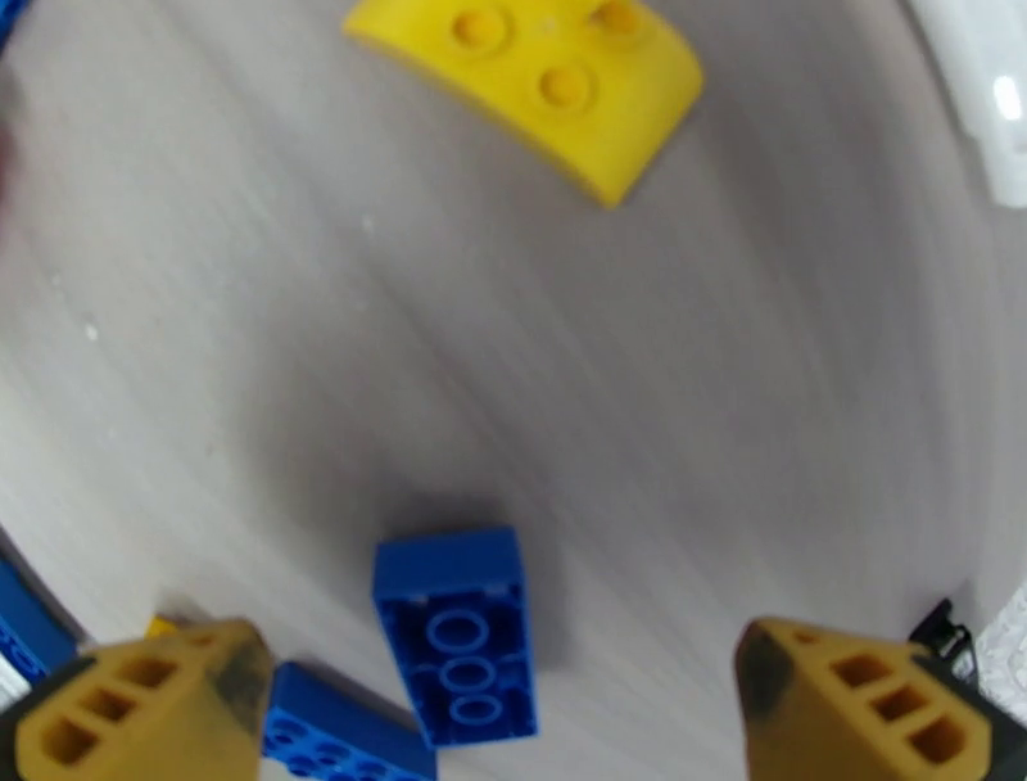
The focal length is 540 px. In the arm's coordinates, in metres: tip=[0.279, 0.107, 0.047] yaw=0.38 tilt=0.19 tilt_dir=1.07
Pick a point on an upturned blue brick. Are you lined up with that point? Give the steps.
Upturned blue brick: at (455, 636)
Going straight down, the gripper lands at: (506, 601)
Offset right in the image: about -0.011 m
Offset up in the image: about -0.012 m
Image right, in the arm's axes = (cos(yaw), sin(yaw)) = (cos(0.38), sin(0.38)) = (0.929, 0.371)
Image up, in the arm's axes = (-sin(yaw), cos(yaw)) = (-0.371, 0.929)
Move = offset right * image right + offset up * image up = -0.011 * (0.929, 0.371) + (-0.012) * (-0.371, 0.929) = (-0.006, -0.015) m
Goal = tip + move = (0.279, 0.107) + (-0.006, -0.015) = (0.273, 0.092) m
Distance to move = sqrt((-0.006)^2 + (-0.015)^2) = 0.016 m
Lined up (within 0.02 m)? 0.016 < 0.02, so yes
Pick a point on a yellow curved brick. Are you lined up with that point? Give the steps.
Yellow curved brick: at (525, 77)
Going straight down, the gripper lands at: (506, 601)
Offset right in the image: about 0.004 m
Offset up in the image: about 0.097 m
Image right, in the arm's axes = (cos(yaw), sin(yaw)) = (cos(0.38), sin(0.38)) = (0.929, 0.371)
Image up, in the arm's axes = (-sin(yaw), cos(yaw)) = (-0.371, 0.929)
Move = offset right * image right + offset up * image up = 0.004 * (0.929, 0.371) + 0.097 * (-0.371, 0.929) = (-0.032, 0.092) m
Goal = tip + move = (0.279, 0.107) + (-0.032, 0.092) = (0.247, 0.199) m
Distance to move = sqrt((-0.032)^2 + 0.092^2) = 0.097 m
Lined up (within 0.02 m)? 0.097 >= 0.02, so no
